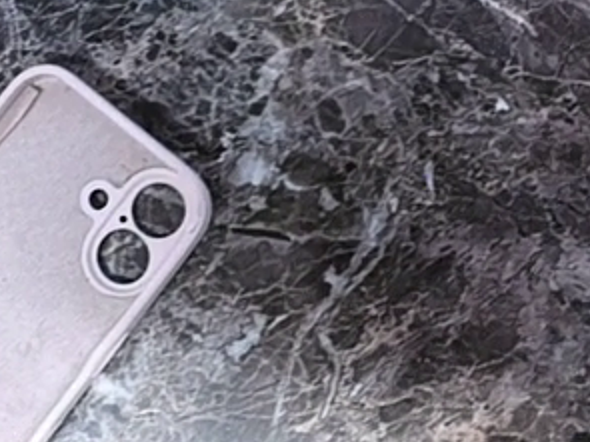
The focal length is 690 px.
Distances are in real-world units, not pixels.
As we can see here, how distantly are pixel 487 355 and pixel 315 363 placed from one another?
5.1 centimetres

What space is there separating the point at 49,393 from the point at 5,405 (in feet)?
0.05

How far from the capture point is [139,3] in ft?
0.67

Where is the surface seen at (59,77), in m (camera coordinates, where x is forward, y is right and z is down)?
(0.194, -0.071, -0.042)

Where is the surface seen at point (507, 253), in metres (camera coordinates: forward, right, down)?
(0.199, 0.063, 0.010)

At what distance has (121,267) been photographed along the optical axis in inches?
7.97

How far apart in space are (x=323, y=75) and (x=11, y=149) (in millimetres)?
100

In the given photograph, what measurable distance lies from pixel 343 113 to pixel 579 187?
3.01 inches

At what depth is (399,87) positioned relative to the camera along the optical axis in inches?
7.91

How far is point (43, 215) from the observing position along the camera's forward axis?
20.0 cm

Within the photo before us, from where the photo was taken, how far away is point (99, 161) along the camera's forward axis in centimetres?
20.1

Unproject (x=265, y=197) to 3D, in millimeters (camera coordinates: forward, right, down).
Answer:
(202, -9, -7)

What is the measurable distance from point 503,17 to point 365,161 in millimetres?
63

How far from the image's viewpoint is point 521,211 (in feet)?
0.65

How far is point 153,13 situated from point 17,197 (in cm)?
7.1

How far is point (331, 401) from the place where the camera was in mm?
200

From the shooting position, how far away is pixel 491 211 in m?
0.20

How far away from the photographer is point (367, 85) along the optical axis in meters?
0.20
